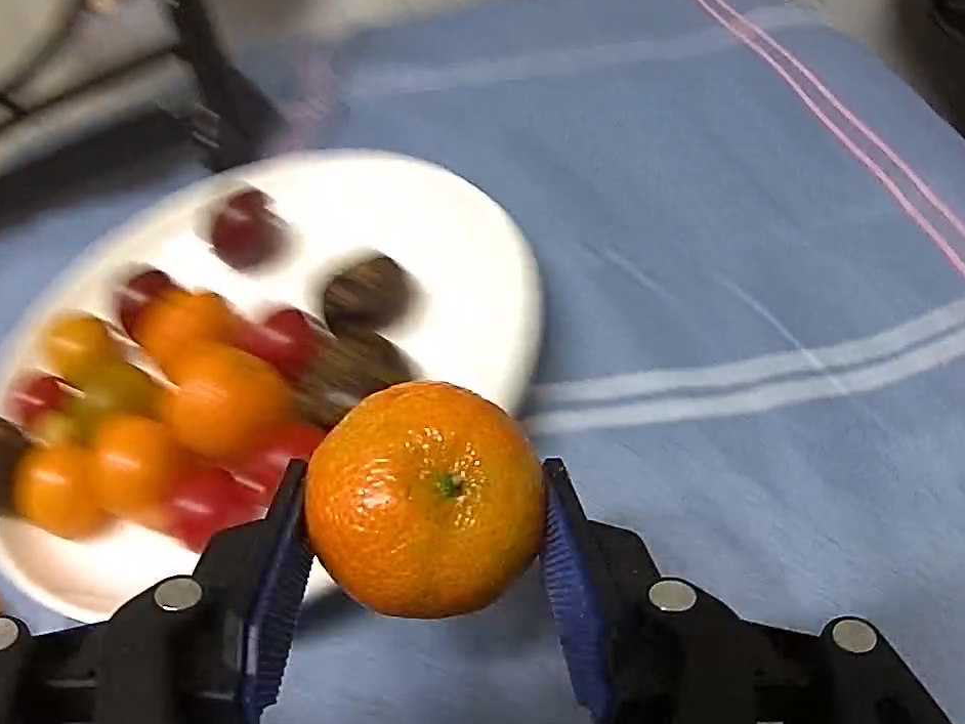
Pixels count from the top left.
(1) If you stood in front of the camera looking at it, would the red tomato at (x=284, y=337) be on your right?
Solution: yes
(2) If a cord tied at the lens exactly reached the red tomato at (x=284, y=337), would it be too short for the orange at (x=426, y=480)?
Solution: no
